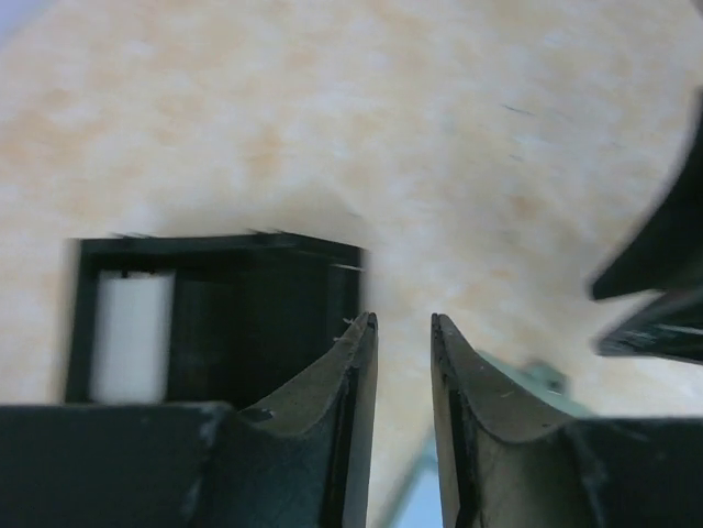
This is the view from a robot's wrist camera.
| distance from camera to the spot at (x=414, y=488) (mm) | 321 |
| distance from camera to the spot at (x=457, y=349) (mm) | 112 |
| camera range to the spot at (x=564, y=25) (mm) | 364 |
